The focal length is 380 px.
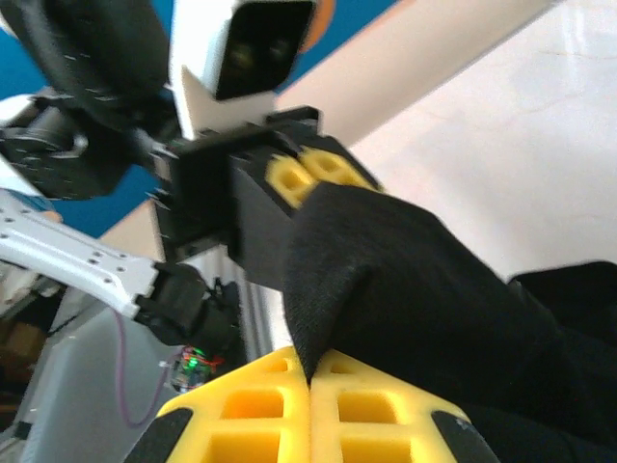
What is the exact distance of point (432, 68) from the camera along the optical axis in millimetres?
701

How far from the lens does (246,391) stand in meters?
0.071

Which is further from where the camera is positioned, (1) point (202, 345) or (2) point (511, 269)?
(1) point (202, 345)

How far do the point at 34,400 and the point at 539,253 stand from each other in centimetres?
93.3

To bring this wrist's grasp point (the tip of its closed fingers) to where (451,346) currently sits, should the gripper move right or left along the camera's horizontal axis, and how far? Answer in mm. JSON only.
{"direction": "right", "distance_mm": 41}

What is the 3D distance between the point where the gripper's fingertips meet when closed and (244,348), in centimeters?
44.3

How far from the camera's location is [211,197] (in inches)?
6.71

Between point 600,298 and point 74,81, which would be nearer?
point 74,81

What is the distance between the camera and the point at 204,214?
17.3cm

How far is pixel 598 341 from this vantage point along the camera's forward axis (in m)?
0.253

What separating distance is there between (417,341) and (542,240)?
333 mm

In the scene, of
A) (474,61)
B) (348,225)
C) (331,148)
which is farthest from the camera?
(474,61)

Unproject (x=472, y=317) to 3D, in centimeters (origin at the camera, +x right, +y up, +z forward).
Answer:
(4.8, -2.5, 10.9)

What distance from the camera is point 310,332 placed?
7.8 centimetres

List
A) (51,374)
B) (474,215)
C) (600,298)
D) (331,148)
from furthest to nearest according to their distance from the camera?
(51,374)
(474,215)
(600,298)
(331,148)

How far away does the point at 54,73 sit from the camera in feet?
0.646

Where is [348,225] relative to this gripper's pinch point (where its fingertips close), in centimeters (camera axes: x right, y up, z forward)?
(1.0, 3.5, 1.3)

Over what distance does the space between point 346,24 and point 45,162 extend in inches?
21.27

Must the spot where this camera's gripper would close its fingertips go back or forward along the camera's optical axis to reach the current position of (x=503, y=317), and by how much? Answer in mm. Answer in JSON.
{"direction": "forward", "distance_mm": 23}

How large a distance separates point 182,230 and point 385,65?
61.9cm

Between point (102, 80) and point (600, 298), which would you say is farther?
point (600, 298)

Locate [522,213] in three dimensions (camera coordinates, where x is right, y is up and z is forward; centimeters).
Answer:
(22.9, 1.9, 39.9)

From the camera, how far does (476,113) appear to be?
0.538 meters

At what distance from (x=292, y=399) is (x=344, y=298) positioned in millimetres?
25

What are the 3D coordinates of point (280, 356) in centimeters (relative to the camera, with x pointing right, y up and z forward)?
(-0.6, -2.8, 8.4)

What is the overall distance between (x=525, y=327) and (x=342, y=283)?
0.077 metres

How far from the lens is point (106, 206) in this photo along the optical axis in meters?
0.710
